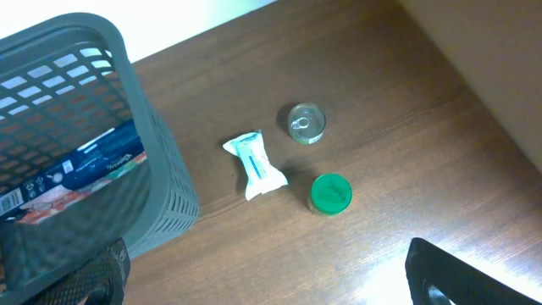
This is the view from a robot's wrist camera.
[request] How far away along the pointing direction is the package at [246, 146] from the gripper fingertips?
[reply] 41.0 cm
[request] Where is the package at [246, 146] left-right relative to the gripper fingers, and how far?
[reply] 4.6 cm left
